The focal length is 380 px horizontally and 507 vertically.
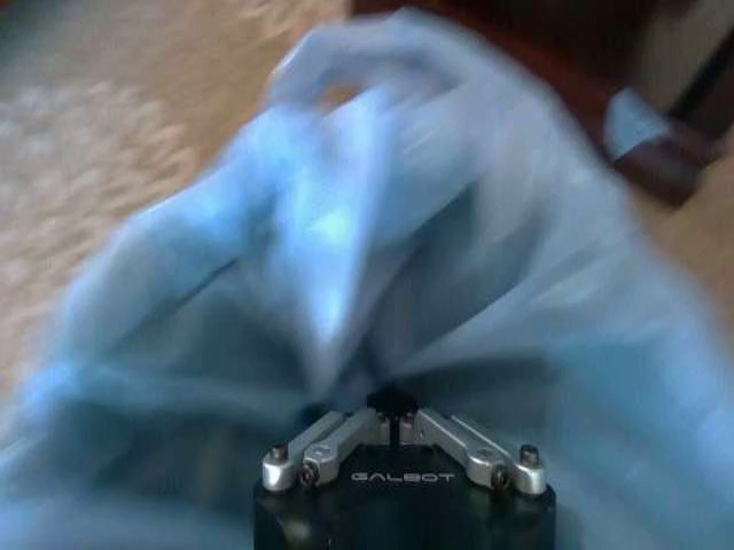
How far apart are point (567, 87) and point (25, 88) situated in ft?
2.282

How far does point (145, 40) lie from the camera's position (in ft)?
1.750

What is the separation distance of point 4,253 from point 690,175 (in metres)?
0.758

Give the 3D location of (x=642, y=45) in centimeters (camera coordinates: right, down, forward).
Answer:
(25.3, -16.3, 34.7)

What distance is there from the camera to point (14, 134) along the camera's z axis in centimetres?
48.5

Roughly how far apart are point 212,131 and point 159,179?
78mm

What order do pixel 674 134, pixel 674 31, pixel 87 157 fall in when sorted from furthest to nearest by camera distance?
pixel 87 157 → pixel 674 134 → pixel 674 31

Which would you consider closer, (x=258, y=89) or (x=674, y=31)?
(x=674, y=31)

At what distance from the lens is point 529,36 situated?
395 millimetres

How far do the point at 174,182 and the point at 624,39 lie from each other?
0.498 metres

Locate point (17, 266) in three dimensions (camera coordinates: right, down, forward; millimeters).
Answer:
(-405, -9, 425)

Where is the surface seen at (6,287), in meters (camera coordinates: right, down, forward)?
(-0.410, 0.008, 0.417)

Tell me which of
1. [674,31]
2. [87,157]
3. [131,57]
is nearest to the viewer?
[674,31]

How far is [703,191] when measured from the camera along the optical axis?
1.350 ft

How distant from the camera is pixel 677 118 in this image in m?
0.362

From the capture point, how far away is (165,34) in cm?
53.5

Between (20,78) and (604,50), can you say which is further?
(20,78)

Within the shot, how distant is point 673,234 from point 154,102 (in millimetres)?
638

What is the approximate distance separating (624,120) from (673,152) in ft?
0.175

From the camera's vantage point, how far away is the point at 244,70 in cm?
50.5

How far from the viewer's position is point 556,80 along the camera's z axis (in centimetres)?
40.3

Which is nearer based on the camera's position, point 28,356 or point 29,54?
point 28,356

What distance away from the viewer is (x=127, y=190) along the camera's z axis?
0.453m
